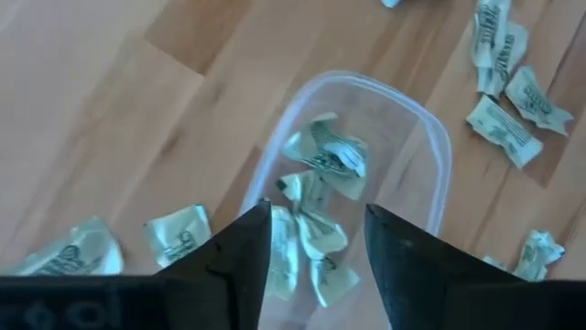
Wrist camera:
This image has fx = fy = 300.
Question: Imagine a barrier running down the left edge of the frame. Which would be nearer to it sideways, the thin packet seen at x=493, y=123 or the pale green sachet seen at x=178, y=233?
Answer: the pale green sachet

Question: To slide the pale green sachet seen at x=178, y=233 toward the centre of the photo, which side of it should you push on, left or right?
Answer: left

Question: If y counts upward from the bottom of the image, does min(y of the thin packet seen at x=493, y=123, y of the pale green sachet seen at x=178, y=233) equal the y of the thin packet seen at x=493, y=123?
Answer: no

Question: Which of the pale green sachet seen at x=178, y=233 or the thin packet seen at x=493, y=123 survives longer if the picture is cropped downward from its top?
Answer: the pale green sachet

